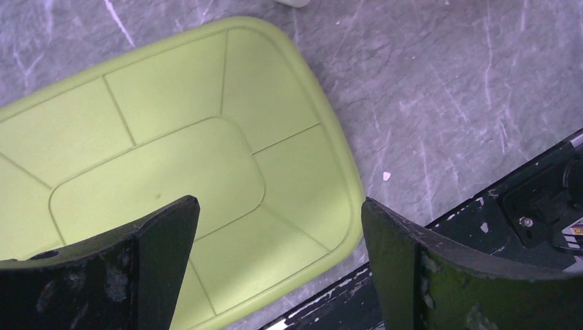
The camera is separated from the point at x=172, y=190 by 24 cm.
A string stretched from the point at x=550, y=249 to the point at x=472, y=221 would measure 10 cm.
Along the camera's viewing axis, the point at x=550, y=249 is 35 cm out.
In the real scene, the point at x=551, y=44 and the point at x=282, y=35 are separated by 34 cm, point to point.
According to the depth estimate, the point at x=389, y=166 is 34 cm from the camera.
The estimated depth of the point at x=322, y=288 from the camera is 33 cm.
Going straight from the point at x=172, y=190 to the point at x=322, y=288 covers 19 cm.
